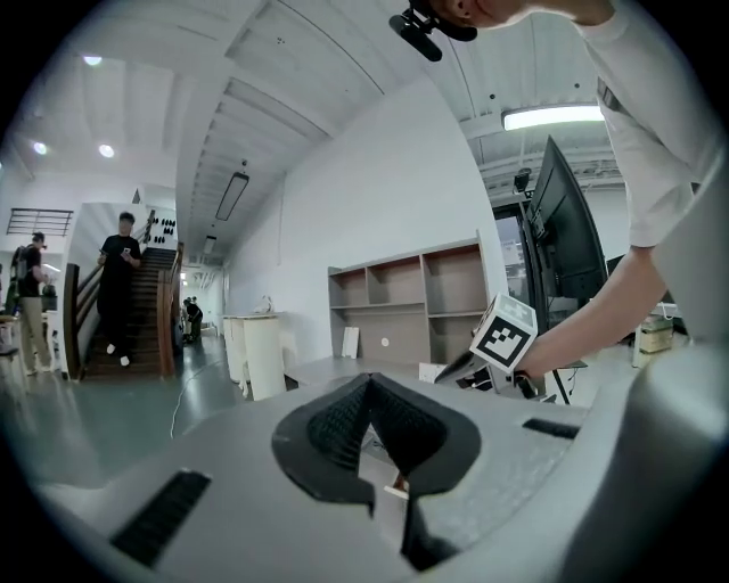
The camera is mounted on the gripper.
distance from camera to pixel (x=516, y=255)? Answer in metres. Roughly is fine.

about 2.6 m

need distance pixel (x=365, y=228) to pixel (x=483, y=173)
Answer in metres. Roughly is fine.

about 2.3 m

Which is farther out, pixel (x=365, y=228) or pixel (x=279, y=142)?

pixel (x=279, y=142)

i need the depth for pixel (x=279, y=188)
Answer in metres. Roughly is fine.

about 2.0 m

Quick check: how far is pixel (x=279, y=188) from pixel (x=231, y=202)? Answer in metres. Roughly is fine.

about 0.7 m

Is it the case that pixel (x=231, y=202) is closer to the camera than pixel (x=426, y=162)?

no

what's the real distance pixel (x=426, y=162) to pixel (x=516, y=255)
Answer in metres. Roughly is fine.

about 3.0 m

